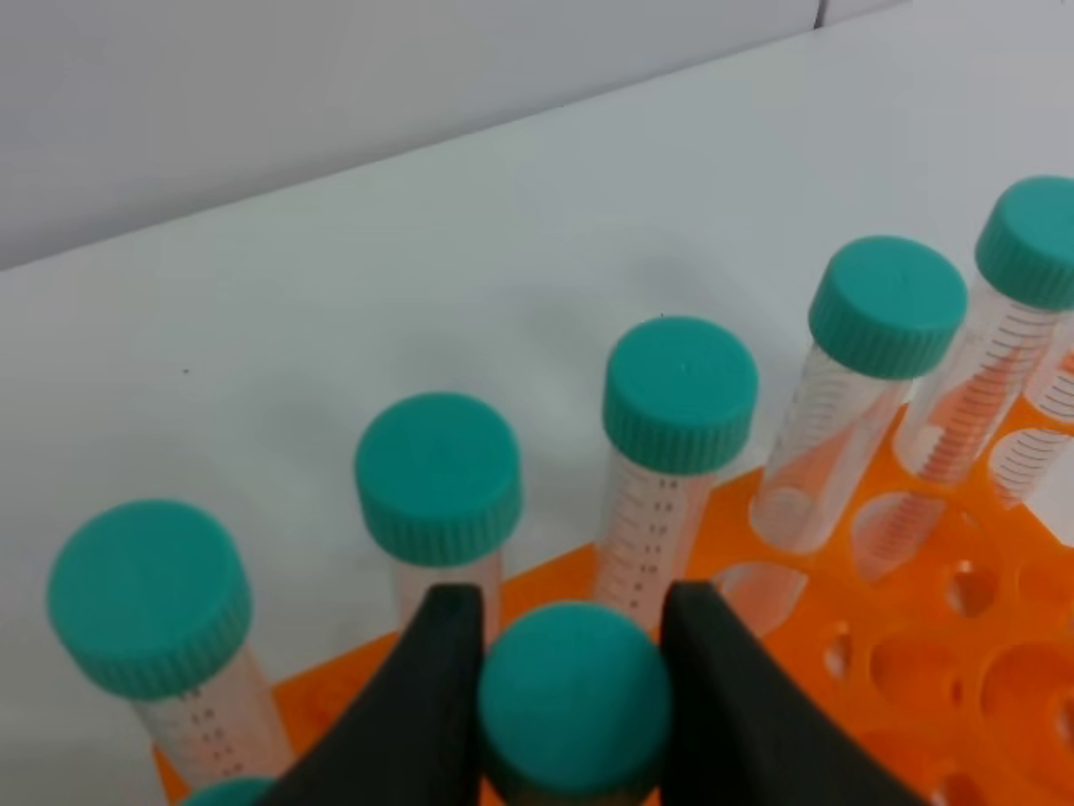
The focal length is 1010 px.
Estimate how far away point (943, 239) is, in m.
0.354
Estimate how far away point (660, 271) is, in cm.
33.8
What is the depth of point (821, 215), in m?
0.361
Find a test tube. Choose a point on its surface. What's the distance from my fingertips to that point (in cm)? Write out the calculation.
Where the fingertips would meet: pixel (575, 657), depth ≈ 12.4 cm
Test tube: pixel (574, 702), depth ≈ 10.2 cm
Ahead = object depth - fingertip depth = 10.2 - 12.4 = -2.2 cm
Right of the fingertips ≈ -0.1 cm
Down from the fingertips ≈ -0.1 cm
Distance = sqrt(ahead^2 + right^2 + down^2) = sqrt((-2.2)^2 + (-0.1)^2 + (-0.1)^2) = 2.2 cm
